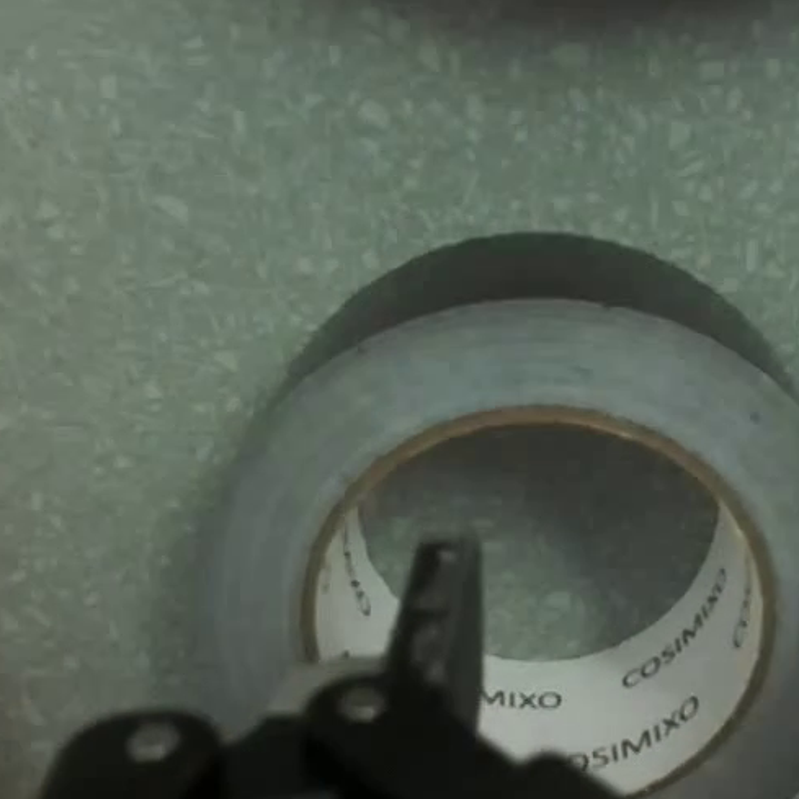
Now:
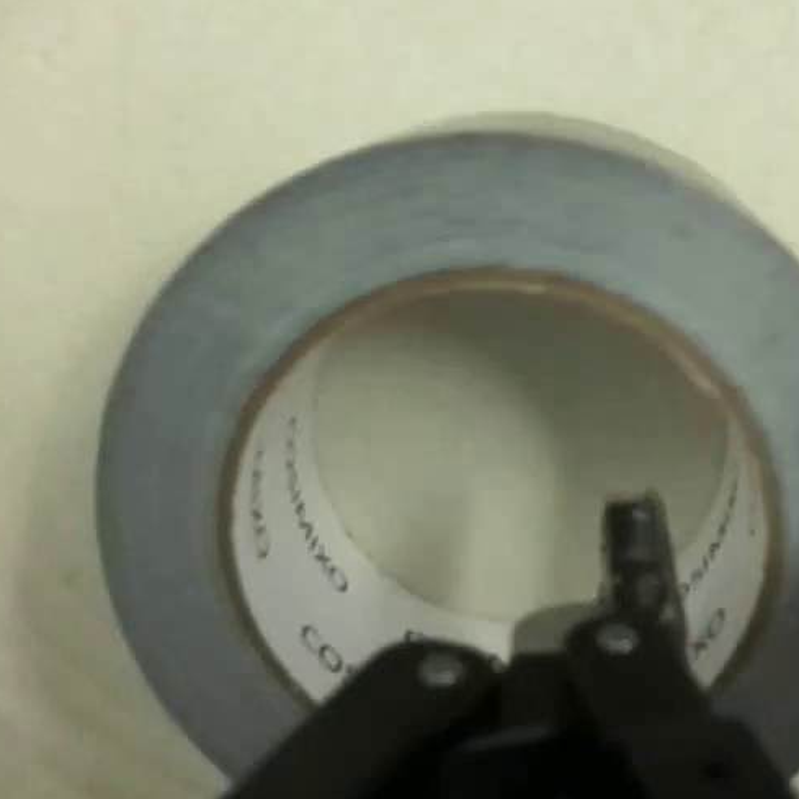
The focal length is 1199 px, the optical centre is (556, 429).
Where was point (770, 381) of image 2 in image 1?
moved
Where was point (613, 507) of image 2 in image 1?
on the gripper
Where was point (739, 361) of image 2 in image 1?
moved
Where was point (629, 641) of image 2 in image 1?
on the gripper
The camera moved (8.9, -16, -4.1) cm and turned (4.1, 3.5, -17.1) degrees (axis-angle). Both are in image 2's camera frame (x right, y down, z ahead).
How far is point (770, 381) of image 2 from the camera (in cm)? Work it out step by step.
In image 1: it moved, so can't triangulate
Estimated depth ≈ 16.0 cm
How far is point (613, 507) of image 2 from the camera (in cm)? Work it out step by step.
In image 1: it moves with the camera, so can't triangulate
Estimated depth ≈ 16.4 cm
